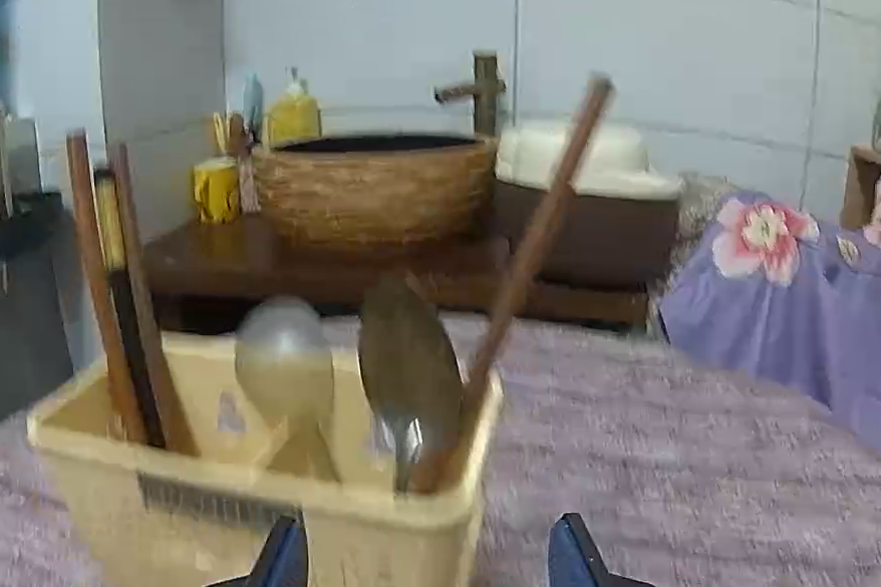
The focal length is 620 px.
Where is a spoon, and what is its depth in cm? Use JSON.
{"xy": [406, 352], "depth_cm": 18.3}
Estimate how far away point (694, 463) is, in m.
0.40
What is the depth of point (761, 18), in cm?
90.1
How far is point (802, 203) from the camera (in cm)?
104.5
